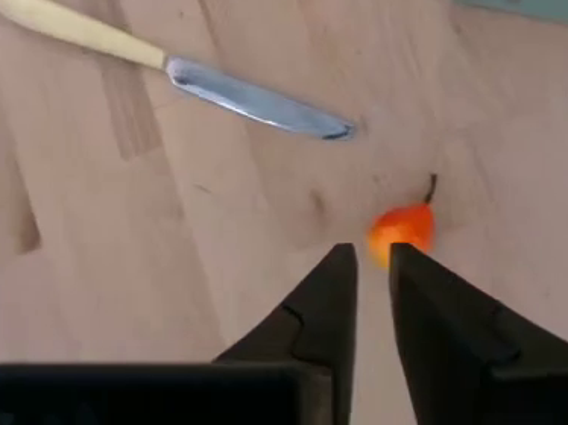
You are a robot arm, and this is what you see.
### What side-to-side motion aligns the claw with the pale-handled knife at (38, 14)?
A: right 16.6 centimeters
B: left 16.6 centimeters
B

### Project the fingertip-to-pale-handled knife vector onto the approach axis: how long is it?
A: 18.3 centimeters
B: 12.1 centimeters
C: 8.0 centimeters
A

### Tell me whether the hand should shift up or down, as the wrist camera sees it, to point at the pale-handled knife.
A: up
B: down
A

